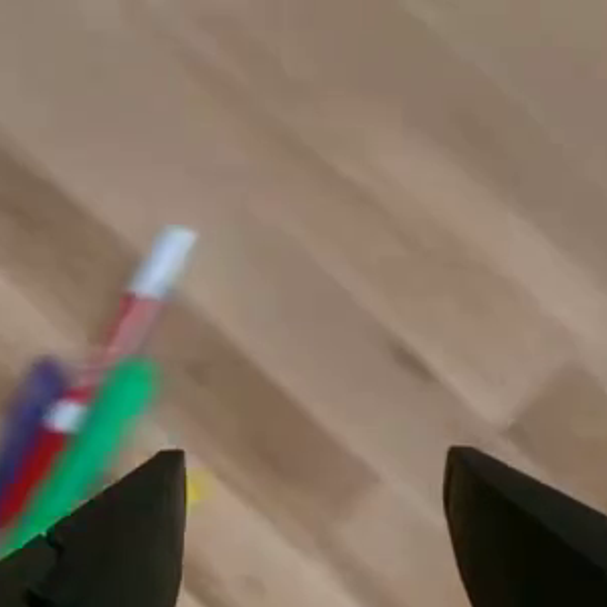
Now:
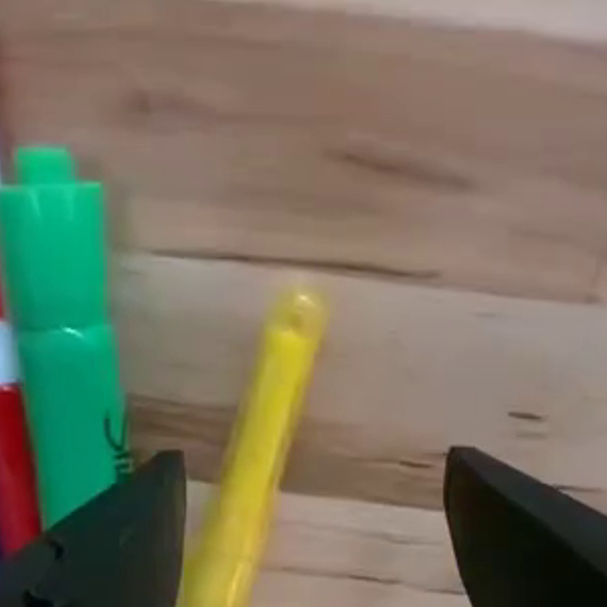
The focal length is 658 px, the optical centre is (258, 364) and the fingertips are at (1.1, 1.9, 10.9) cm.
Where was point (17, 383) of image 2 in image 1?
[68, 435]
